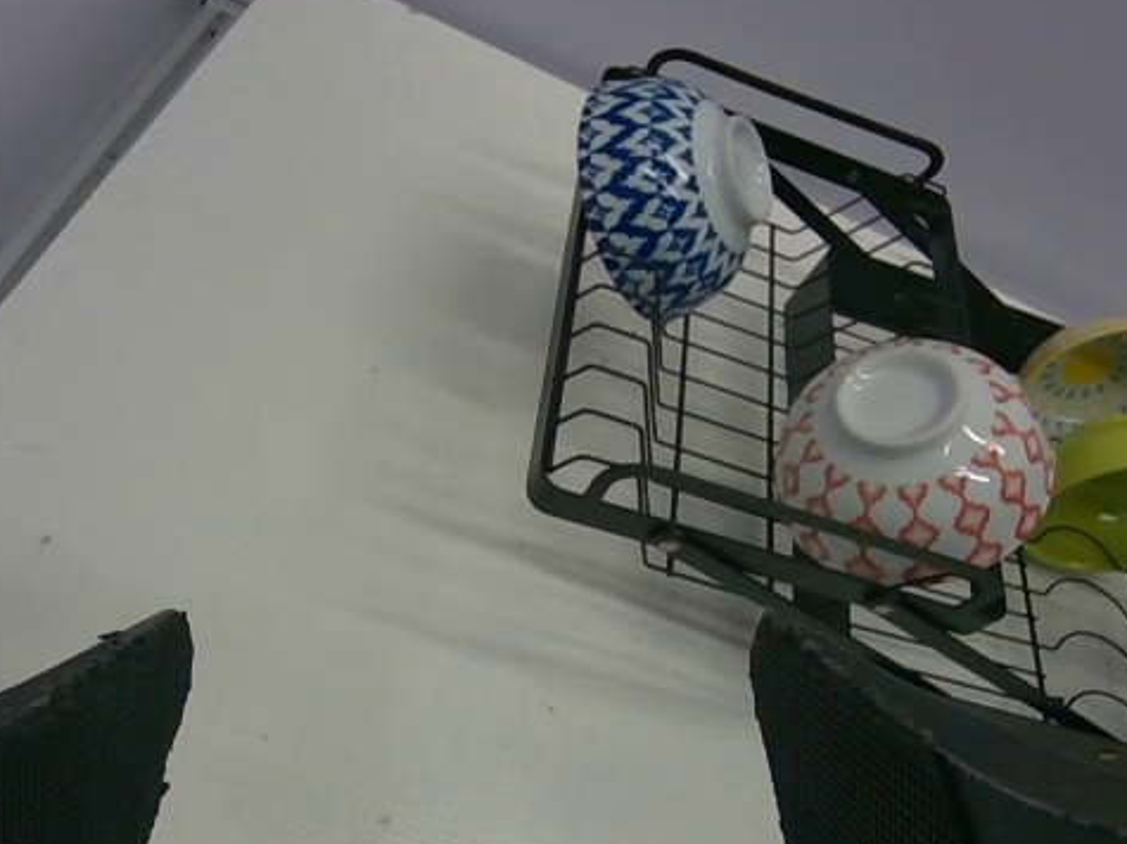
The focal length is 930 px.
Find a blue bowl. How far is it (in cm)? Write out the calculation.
Pixel: (670, 193)
Opposite edges: (670, 80), (683, 314)
Apparent size = √((683 − 670)² + (314 − 80)²) = 234 px
Real size ≈ 10.2 cm
Depth = focal length × real size / apparent size = 930 × 10.2 / 234 = 40.5 cm
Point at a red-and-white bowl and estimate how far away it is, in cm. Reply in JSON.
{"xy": [912, 458], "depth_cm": 36.2}
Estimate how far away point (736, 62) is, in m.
0.614
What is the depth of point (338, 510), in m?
0.447
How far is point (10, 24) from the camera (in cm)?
45.2
